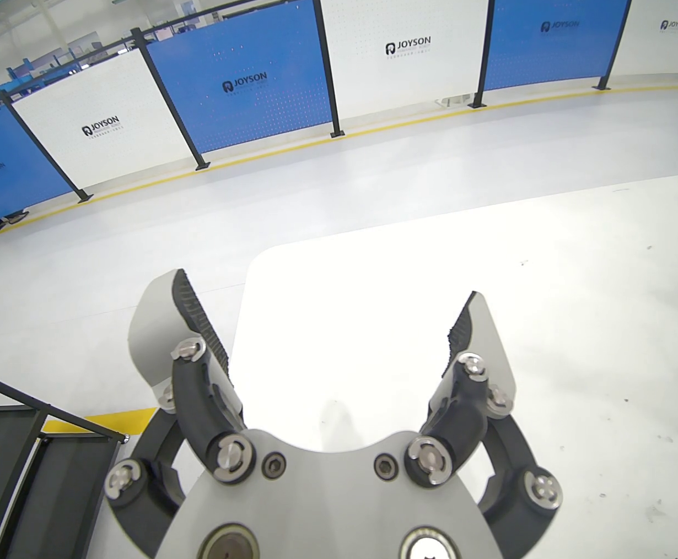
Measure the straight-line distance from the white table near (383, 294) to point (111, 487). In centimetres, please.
Best guess: 31 cm.
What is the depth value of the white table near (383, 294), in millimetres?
Around 345 mm.
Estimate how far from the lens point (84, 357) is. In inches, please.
Point (84, 357) sits about 46 in away.
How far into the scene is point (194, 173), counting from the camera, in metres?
Around 2.60 m.
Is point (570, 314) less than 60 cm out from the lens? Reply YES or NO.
YES
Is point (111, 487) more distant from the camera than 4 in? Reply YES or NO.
NO
